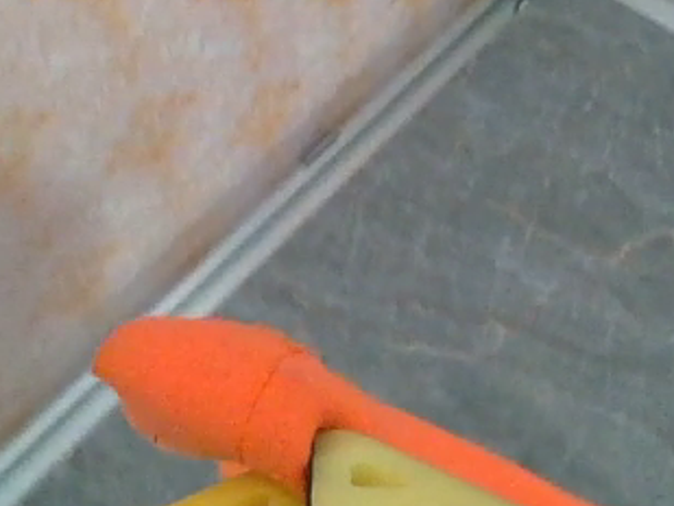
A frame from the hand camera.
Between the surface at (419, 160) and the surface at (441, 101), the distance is 4.6cm.
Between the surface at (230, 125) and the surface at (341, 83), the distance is 10.4cm.
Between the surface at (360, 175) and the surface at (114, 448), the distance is 20.4cm.
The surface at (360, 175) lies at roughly 50.8cm from the camera.
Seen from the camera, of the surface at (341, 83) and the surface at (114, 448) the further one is the surface at (341, 83).
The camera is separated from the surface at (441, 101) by 52.9cm.
